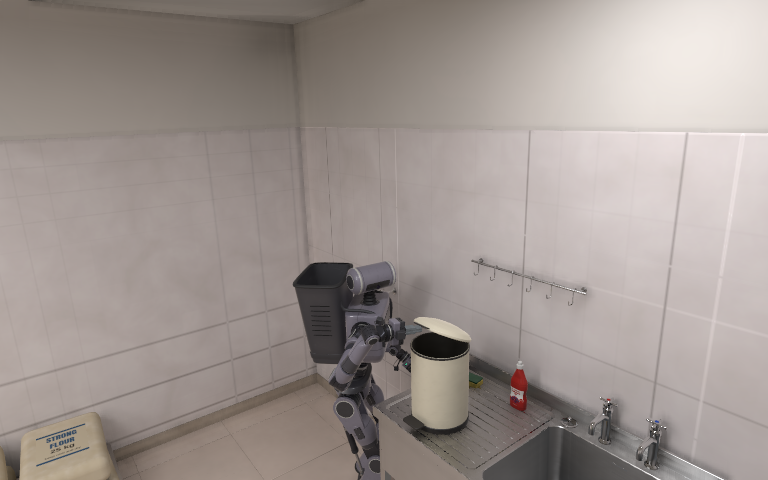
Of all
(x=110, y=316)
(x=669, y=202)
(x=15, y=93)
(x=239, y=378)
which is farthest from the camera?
(x=239, y=378)

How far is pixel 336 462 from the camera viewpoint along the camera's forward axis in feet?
10.38

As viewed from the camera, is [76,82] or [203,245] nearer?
[76,82]

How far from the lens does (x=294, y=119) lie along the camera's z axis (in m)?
3.55

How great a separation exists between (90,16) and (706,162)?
3.05 m

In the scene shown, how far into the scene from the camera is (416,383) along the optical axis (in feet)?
6.62

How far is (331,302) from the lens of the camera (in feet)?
7.65

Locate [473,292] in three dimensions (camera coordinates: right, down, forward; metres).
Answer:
(0.451, 0.264, 2.454)

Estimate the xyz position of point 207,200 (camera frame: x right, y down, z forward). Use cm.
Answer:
(-118.5, -26.5, 327.2)

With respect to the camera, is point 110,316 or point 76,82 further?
point 110,316

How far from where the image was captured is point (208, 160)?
3.23 meters

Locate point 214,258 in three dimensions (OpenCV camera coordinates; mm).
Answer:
(-1174, 128, 3375)

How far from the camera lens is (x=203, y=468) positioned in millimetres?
3143

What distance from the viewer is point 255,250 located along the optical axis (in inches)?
139.76

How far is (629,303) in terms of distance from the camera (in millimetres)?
1814

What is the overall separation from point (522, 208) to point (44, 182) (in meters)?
2.56

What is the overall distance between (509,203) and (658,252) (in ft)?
2.15

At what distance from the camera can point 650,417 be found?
1.83 meters

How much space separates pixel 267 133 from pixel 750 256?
2868 millimetres

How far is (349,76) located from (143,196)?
1.48 m

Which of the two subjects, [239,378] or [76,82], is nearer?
[76,82]

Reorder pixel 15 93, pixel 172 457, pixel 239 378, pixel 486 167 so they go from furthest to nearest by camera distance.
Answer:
1. pixel 239 378
2. pixel 172 457
3. pixel 15 93
4. pixel 486 167

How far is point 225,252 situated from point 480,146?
2.01 m
